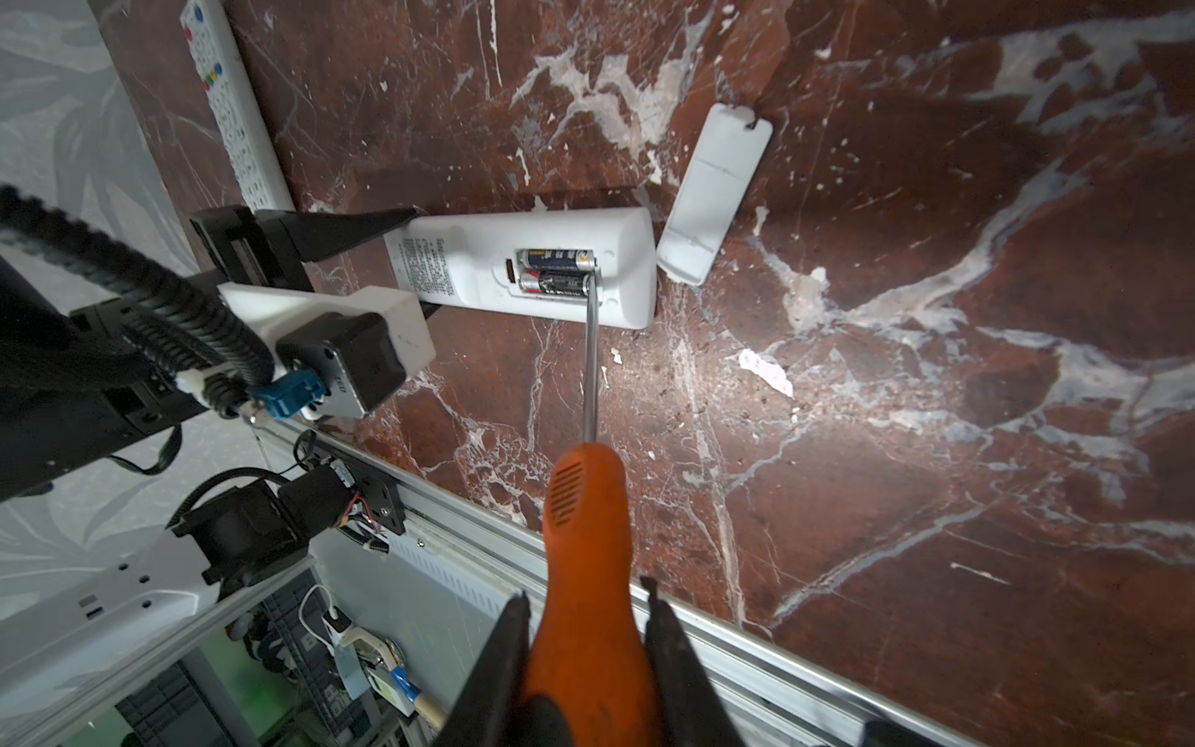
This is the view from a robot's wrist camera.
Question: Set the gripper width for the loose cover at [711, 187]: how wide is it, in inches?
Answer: I'd put it at 1 in.

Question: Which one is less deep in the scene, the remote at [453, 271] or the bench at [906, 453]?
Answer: The bench is closest.

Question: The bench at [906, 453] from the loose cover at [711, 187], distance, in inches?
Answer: Straight line: 5 in.

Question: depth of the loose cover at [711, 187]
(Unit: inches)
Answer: It's about 6 in away.

